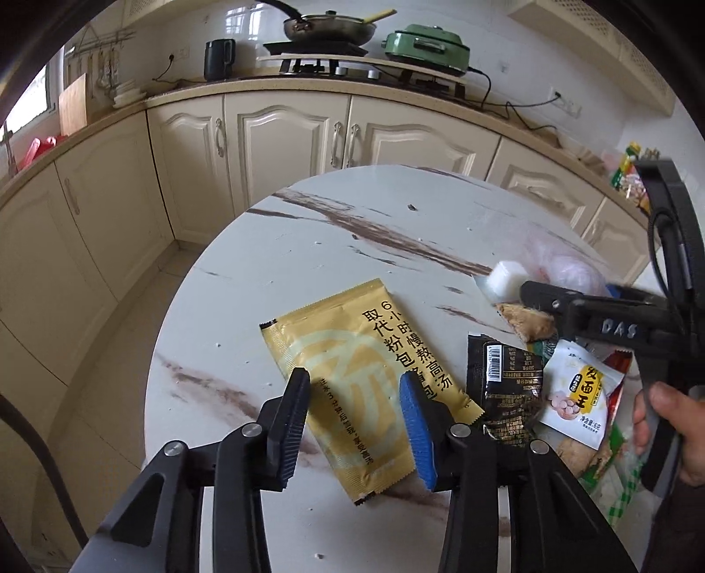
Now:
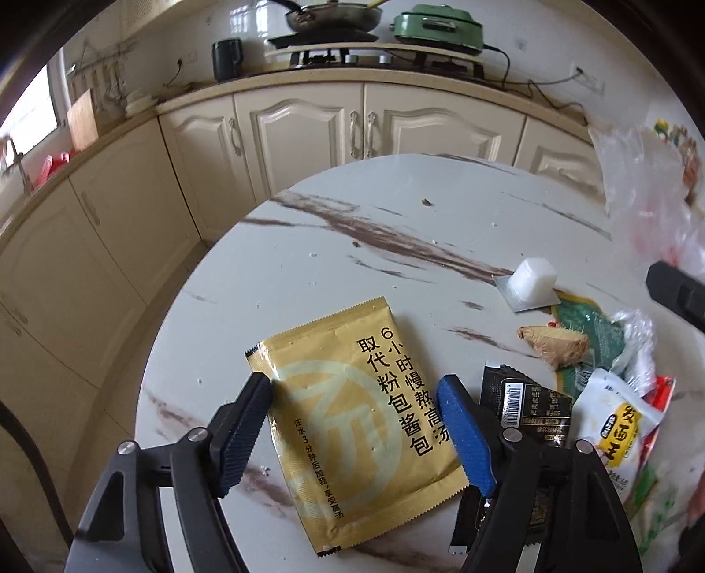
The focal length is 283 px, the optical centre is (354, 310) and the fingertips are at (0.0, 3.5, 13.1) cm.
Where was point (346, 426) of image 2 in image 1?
[364, 380]
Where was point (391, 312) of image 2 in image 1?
[387, 290]
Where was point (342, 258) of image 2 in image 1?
[343, 247]
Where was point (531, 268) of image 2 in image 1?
[506, 269]
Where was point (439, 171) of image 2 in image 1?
[422, 182]
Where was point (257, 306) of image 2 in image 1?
[270, 282]
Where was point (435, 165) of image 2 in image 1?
[418, 176]
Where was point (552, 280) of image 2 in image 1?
[523, 278]
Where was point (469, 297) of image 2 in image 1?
[451, 283]
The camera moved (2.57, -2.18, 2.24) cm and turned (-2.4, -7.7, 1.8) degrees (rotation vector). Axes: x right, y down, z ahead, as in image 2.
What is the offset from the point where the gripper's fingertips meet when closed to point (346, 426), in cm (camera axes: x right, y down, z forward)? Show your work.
Same point in image 1: (364, 380)
Lens distortion: too large to triangulate
Estimated depth ≈ 11.0 cm
Right of the camera ≈ -0.3 cm
Down from the camera ≈ 4.8 cm
From the fingertips = (right, down, depth) − fingertips = (-0.3, 4.8, 11.0) − (0.0, 3.5, 13.1) = (-0.3, 1.3, -2.1) cm
Would closing now pinch that exact spot? yes
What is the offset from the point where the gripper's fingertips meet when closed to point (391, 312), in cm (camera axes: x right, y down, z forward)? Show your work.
Same point in image 1: (387, 290)
Lens distortion: small
With the camera's turn undone = (387, 290) rotated by (2.4, 7.7, -1.8) degrees = (426, 276)
Disparity in y = 276 − 312 = -36 px
Pixels from centre = 276 − 310 = -34 px
Depth = (focal length × move down − pixels from centre × move ahead) / disparity = (283 × (-2.18) − (-34) × 2.24) / (-36) = (-616.94 − (-76.16)) / (-36) = -540.78 / (-36) = 15.0 cm
Right of the camera = (x − centre x) × depth / focal length = (391 − 354) × 15.0 / 283 = 2.0 cm
Down from the camera = (y − centre y) × depth / focal length = (312 − 310) × 15.0 / 283 = 0.1 cm
From the fingertips = (right, down, depth) − fingertips = (2.0, 0.1, 15.0) − (0.0, 3.5, 13.1) = (2.0, -3.4, 1.9) cm
Would closing now pinch that exact spot? no
